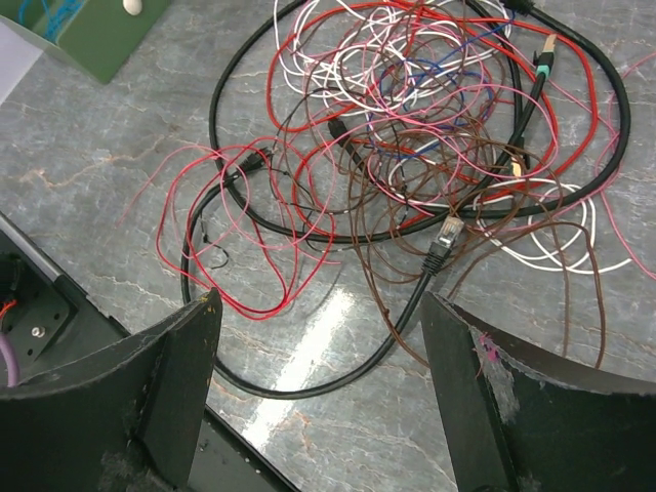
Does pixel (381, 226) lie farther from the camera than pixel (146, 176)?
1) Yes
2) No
2
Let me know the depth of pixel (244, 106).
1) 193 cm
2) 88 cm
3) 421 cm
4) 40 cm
4
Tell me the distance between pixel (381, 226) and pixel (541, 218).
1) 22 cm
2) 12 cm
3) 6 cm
2
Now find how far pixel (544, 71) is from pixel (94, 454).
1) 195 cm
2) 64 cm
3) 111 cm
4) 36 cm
4
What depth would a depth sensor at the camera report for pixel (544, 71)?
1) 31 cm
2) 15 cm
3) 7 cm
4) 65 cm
1
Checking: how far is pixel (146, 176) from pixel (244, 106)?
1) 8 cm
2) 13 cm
2
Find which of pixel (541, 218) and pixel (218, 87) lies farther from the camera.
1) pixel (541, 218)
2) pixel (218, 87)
2
